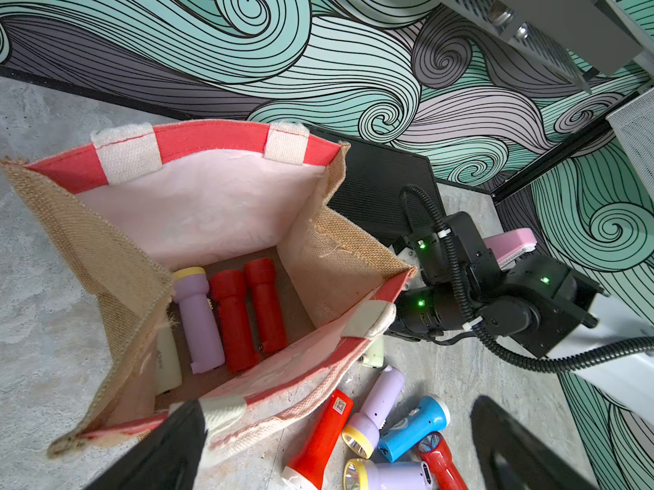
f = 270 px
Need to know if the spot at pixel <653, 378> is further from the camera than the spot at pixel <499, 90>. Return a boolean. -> False
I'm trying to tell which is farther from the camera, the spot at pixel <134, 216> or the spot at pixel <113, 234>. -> spot at pixel <134, 216>
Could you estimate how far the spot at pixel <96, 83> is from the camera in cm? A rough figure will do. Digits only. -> 47
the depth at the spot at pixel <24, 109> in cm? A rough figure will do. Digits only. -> 40
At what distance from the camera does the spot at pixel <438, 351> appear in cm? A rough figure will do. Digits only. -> 51
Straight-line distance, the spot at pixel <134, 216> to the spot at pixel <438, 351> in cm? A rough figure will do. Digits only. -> 51
